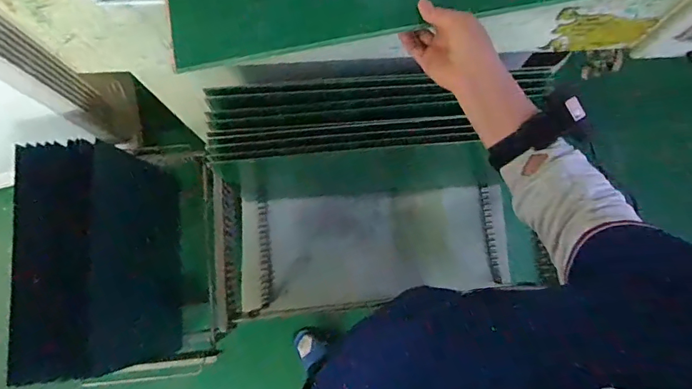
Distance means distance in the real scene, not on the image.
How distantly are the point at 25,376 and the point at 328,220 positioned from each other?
763 millimetres

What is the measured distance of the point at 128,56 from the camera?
77.9 cm

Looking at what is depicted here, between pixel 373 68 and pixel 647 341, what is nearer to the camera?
pixel 647 341

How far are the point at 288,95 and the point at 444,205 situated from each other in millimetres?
440

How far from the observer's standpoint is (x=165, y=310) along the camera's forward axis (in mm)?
1265

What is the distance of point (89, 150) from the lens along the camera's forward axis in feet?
3.759

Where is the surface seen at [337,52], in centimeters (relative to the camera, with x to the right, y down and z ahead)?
(-1.4, -23.1, 74.6)

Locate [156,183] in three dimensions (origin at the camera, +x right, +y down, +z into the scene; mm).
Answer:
(-551, -33, 1335)

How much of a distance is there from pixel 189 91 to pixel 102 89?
783 millimetres

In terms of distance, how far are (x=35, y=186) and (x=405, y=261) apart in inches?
35.14

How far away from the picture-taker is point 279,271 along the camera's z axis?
3.283 ft

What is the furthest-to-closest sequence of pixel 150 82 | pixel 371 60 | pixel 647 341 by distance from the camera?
1. pixel 150 82
2. pixel 371 60
3. pixel 647 341

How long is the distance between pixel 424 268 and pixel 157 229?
782 millimetres

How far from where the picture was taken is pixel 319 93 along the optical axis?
0.769 m

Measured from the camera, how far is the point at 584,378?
1.971 ft

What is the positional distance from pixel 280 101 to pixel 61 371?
84.4 cm

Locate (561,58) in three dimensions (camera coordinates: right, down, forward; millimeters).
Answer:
(464, -294, 982)

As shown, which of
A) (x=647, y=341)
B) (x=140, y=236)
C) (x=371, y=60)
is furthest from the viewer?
(x=140, y=236)

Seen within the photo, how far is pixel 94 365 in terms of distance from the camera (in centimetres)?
109.7

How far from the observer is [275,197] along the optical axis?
1004 mm

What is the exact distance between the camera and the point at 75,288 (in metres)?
1.111

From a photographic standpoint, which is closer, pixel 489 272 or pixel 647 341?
pixel 647 341

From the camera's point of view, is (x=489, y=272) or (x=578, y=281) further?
(x=489, y=272)
